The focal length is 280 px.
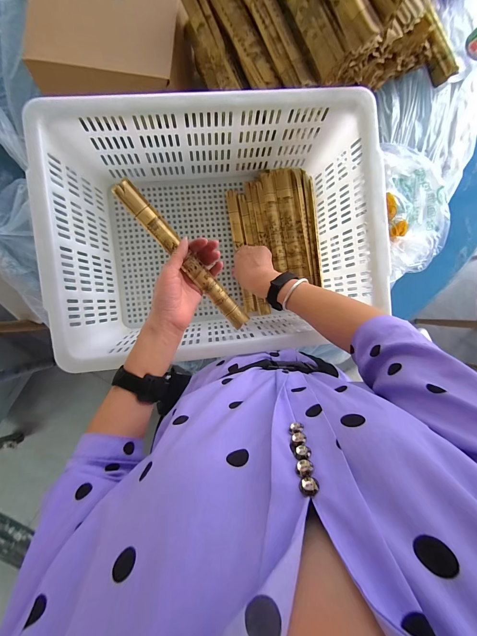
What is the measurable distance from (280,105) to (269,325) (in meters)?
0.37

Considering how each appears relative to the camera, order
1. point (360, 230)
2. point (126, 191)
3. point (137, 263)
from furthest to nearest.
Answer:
1. point (137, 263)
2. point (360, 230)
3. point (126, 191)

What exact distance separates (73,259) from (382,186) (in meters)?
0.52

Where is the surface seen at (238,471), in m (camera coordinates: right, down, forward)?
(0.000, 0.109, 0.199)

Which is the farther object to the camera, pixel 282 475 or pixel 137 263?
pixel 137 263

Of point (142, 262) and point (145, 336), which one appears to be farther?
point (142, 262)

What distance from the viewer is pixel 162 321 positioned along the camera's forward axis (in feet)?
1.24

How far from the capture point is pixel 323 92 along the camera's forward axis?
0.43 m

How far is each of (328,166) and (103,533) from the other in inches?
25.43

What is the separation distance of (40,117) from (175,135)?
197mm

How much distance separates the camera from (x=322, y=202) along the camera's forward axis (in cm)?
59.1

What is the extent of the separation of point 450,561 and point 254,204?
0.60 metres

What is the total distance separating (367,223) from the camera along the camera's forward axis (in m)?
0.47

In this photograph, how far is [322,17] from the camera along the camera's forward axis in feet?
1.39

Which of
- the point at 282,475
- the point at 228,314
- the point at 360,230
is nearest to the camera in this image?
the point at 282,475

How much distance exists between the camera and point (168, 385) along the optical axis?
0.41 m

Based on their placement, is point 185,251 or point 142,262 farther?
point 142,262

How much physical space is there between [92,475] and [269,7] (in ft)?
2.36

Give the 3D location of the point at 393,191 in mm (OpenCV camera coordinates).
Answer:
(354, -290, 639)

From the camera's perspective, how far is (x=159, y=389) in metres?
0.39

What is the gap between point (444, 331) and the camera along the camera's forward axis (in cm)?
145.5

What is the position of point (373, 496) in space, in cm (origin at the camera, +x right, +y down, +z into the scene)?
(7.8, 10.3, 16.1)

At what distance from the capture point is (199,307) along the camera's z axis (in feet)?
2.03
